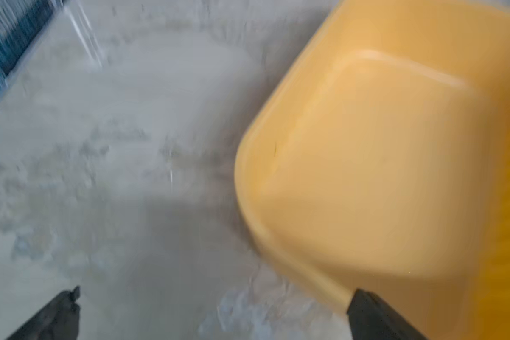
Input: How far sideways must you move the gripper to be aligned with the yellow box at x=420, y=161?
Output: Right: 151 millimetres
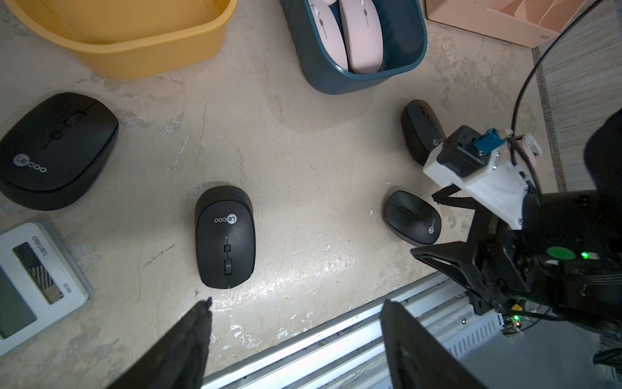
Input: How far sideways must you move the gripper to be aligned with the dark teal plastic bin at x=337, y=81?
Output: Right: 39 millimetres
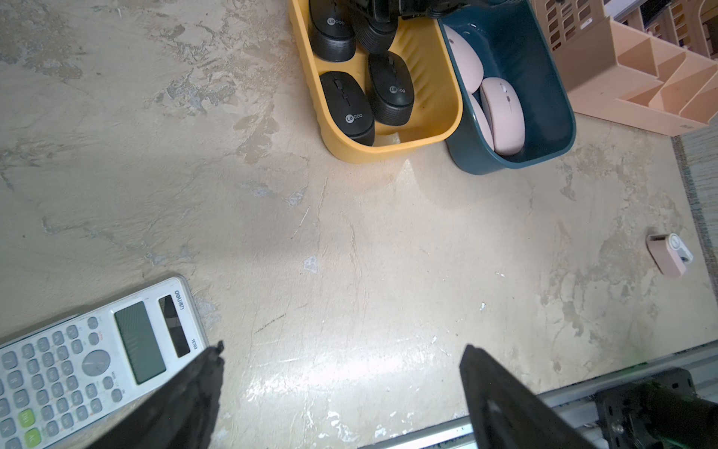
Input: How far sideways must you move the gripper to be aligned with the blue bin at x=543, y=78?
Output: Right: 266 millimetres
